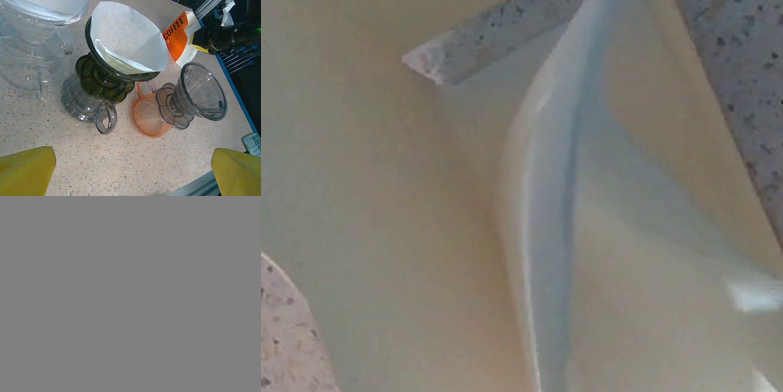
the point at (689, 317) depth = 6.0 inches
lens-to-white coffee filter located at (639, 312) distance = 6.2 inches
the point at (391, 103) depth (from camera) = 5.5 inches
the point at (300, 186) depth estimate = 3.9 inches
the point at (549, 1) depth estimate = 6.8 inches
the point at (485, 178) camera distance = 6.7 inches
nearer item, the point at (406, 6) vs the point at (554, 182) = The point at (406, 6)
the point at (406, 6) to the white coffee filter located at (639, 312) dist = 3.1 inches
